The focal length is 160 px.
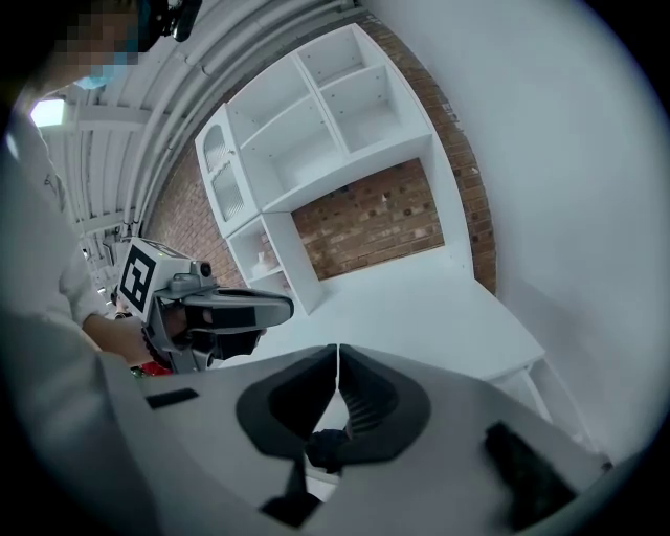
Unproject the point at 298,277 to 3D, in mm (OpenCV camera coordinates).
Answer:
(-189, 53, 742)

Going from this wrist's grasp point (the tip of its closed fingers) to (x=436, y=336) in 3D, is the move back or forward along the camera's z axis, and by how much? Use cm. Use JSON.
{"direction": "forward", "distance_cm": 23.1}

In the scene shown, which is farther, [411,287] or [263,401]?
[411,287]

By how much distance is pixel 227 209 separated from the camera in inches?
26.10

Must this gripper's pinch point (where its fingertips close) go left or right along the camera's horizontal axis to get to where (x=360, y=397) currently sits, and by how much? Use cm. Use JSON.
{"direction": "right", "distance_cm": 2.0}

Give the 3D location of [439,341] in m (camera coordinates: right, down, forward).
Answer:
(0.240, 0.178, 0.317)

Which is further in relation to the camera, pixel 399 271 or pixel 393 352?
pixel 399 271

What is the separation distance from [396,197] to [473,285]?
540 millimetres

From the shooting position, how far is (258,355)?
0.545 metres

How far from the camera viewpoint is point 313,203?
857 millimetres

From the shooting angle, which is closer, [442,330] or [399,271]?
[442,330]

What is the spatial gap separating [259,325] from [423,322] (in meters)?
0.428

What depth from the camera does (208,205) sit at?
107.9cm

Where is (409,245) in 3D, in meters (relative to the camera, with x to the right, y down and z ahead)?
(0.383, -0.115, 0.796)

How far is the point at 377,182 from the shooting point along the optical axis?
737 millimetres

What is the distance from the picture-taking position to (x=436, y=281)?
568mm

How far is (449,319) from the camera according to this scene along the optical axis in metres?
0.364

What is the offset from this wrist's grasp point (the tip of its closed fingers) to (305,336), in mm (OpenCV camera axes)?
(-120, 216, 465)

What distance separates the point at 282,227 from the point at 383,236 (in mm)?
523

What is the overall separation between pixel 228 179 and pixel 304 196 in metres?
0.398

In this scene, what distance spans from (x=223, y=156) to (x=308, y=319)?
34.80 inches

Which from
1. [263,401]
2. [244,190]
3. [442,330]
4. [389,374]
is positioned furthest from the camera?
[244,190]

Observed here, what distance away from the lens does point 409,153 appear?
510 mm

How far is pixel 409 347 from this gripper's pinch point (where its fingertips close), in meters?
0.335

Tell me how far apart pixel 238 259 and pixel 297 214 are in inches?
16.75

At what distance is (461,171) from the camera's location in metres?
0.602

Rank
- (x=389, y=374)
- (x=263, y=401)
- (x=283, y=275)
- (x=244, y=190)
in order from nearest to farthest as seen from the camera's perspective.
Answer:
(x=263, y=401), (x=389, y=374), (x=244, y=190), (x=283, y=275)
